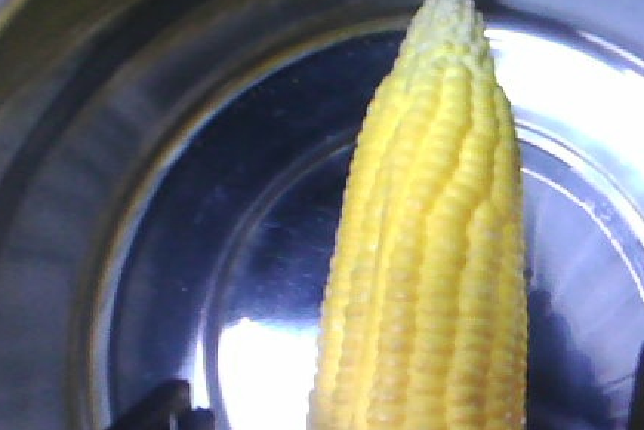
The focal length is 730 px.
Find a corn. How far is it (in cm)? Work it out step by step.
Pixel: (422, 349)
Endpoints: (326, 291), (526, 302)
Size in the image = sqrt((526 - 326)^2 + (302 - 291)^2) = 200 px
True size: about 4.6 cm
Distance from the camera = focal length * true size / size in the image = 730 * 4.6 / 200 = 16.8 cm
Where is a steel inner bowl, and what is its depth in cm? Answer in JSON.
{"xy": [83, 186], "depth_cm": 18.2}
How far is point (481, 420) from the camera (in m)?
0.15
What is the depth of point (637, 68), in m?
0.20
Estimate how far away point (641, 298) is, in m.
0.20
